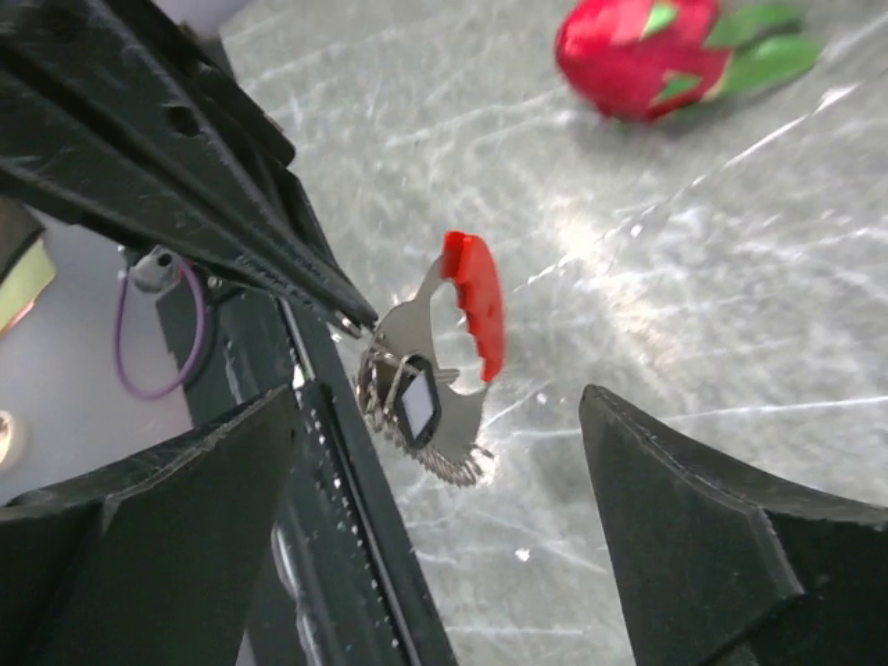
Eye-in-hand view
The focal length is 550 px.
Which way, and how far, should the hand shift sideways to be centered on the curved red fob at (469, 267)?

Right 11mm

Distance from the jaw tips to the curved red fob at (469, 267) along the approach axis?

Approximately 87mm

